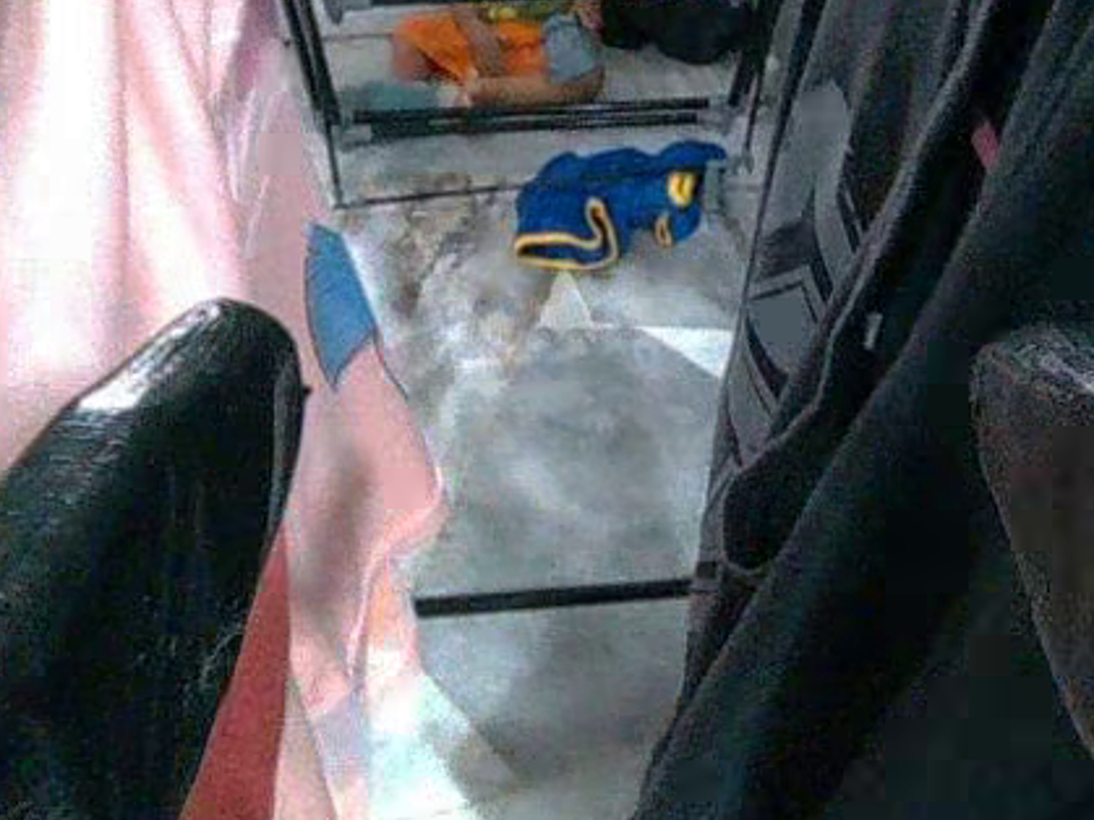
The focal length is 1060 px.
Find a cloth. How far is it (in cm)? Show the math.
Location: (583, 207)
Edges: (517, 219), (701, 199)
Apparent size = sqrt((701 - 517)^2 + (219 - 199)^2) = 185 px
Physical size: about 22.3 cm
Distance = focal length * physical size / apparent size = 1060 * 22.3 / 185 = 127.8 cm
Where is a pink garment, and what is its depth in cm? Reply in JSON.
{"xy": [124, 131], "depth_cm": 28.2}
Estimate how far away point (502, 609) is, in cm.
89.9
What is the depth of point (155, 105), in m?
0.29
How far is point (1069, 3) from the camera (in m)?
0.21
